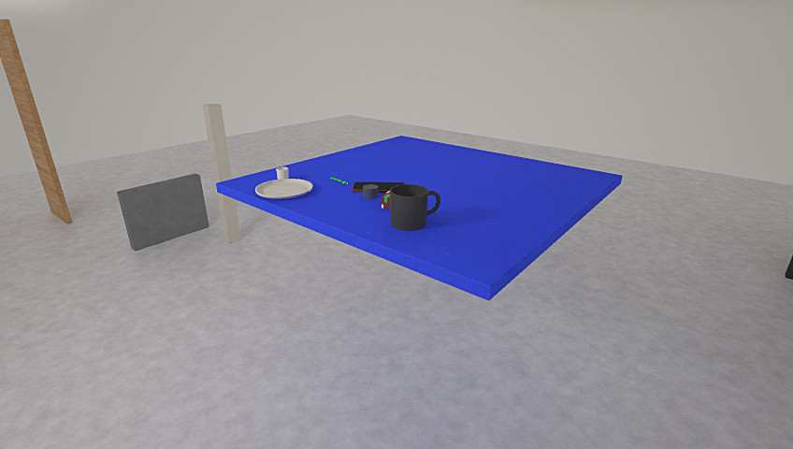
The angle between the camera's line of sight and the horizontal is 23 degrees.
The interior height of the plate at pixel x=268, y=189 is 1 cm.
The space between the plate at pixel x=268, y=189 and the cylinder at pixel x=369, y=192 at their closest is 14 cm.
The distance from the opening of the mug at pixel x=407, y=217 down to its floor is 7 cm.
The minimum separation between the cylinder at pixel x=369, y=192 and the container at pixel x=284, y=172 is 26 cm.
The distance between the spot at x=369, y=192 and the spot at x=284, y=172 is 29 cm.
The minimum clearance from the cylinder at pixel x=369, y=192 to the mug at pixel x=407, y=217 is 14 cm.
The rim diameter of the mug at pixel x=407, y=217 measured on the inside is 8 cm.
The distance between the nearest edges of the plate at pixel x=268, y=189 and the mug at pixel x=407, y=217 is 28 cm.
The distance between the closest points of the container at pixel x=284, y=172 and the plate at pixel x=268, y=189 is 1 cm.
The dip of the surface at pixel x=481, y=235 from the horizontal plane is 0 degrees.
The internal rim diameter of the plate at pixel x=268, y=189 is 15 cm.
